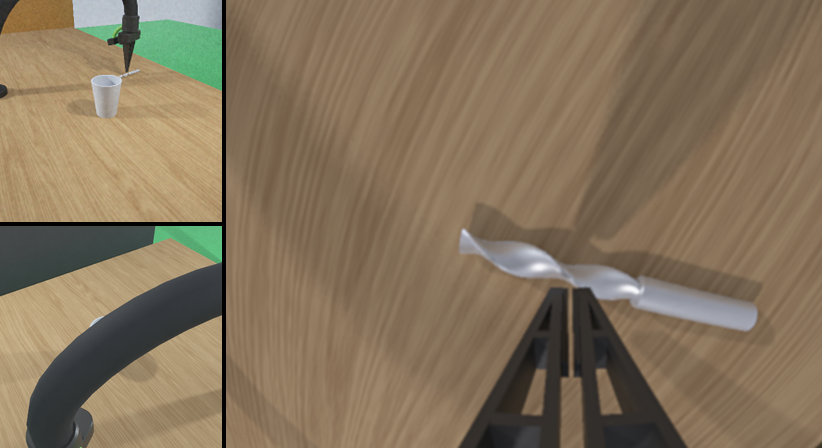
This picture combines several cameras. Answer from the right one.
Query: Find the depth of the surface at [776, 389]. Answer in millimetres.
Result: 135 mm.
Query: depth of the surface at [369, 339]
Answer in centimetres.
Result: 15.3 cm.
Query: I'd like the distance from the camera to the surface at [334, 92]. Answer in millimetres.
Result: 119 mm.
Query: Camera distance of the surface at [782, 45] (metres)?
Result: 0.090 m.
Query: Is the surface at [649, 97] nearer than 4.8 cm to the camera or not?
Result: No.
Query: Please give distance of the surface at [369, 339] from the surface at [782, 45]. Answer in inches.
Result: 8.2 in.
